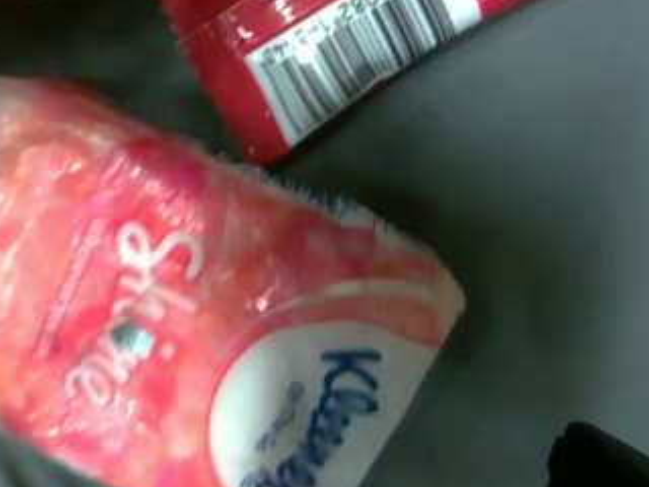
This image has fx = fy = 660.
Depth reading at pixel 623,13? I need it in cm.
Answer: around 10.3 cm
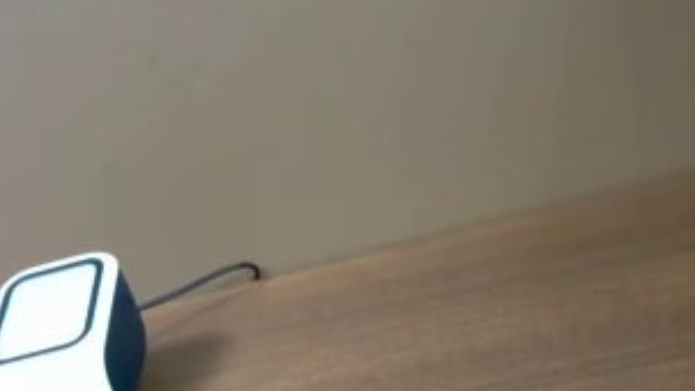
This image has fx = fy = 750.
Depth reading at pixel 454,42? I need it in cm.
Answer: around 57.4 cm
